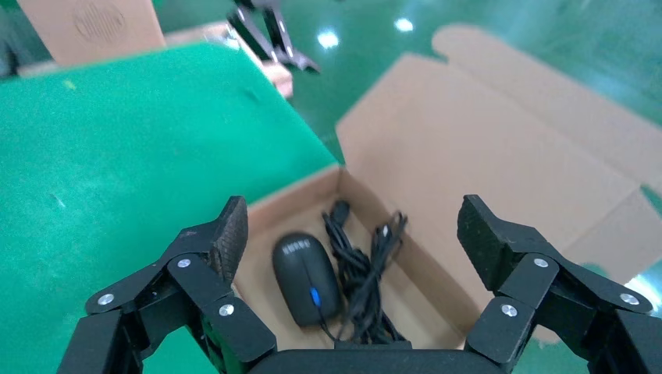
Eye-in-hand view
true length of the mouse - 9.8 centimeters
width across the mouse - 5.7 centimeters
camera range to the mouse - 34.8 centimeters
